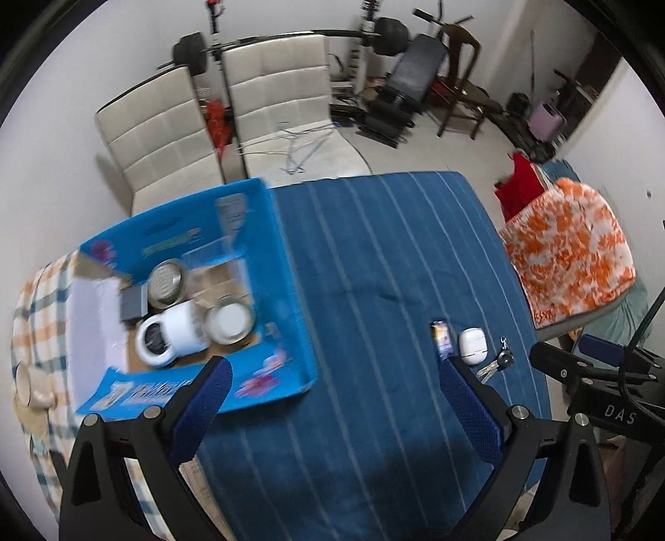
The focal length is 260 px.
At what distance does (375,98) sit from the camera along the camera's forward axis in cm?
136.4

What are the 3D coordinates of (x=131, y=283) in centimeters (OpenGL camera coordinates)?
(-33.8, -0.1, -32.6)

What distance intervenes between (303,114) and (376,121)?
0.765m

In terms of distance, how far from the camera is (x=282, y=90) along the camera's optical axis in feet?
2.486

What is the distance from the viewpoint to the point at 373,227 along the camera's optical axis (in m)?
0.403

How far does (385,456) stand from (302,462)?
0.361 feet

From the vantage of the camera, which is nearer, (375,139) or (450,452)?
(450,452)

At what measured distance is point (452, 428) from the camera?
29.8 cm

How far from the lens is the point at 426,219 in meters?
0.416

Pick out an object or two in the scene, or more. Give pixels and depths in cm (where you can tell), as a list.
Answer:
- beige cup (30, 384)
- blue cardboard box (269, 270): 27.9 cm
- checked cloth (33, 316)
- orange patterned cushion (570, 249)
- blue striped cloth (374, 258): 38.3 cm
- dark grey block (134, 306): 29.3 cm

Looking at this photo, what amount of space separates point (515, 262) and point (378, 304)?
65.4 cm

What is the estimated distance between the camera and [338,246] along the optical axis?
386 millimetres

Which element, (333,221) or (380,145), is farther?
(380,145)

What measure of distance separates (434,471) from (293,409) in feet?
0.744

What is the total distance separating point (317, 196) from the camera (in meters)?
0.417

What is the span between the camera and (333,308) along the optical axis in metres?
0.352

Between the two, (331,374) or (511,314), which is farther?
(511,314)

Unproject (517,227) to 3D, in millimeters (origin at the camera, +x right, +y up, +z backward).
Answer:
(592, 178, -656)
